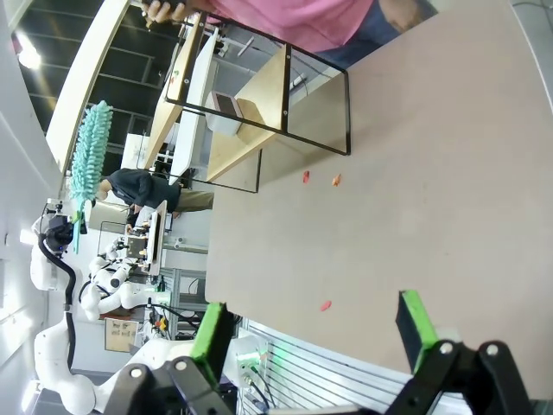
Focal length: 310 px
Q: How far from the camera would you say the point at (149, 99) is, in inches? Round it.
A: 158 inches
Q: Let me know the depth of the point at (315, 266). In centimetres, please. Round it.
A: 67 centimetres
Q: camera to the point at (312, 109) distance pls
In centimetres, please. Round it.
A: 78 centimetres
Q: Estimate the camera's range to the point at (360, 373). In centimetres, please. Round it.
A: 60 centimetres
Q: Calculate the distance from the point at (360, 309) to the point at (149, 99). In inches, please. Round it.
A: 172 inches
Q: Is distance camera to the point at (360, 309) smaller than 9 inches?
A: nope
